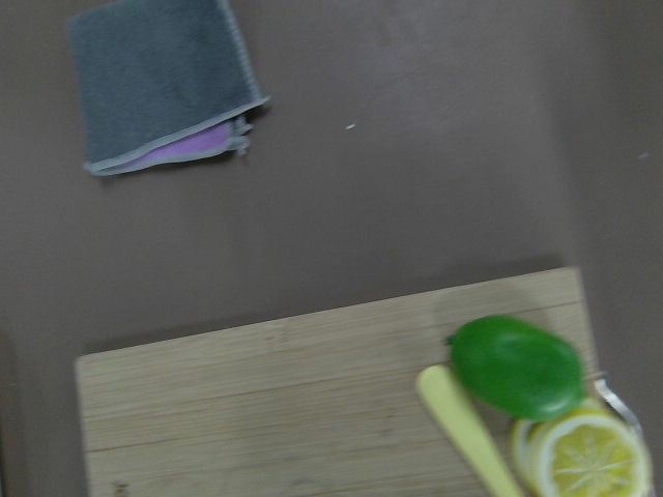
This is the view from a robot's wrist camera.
What's the range from the camera to the spot at pixel (x=643, y=283) (inches)? Number only.

11.4

Find the real distance, not the image one, between the spot at pixel (x=643, y=283) and the spot at pixel (x=591, y=338). (in inches) Number only.

1.8

Which of the two, the spot at pixel (x=382, y=397) or the spot at pixel (x=39, y=312), is further from the camera?

spot at pixel (x=39, y=312)

Range to the spot at pixel (x=546, y=218) (inches)? Number only.

11.8

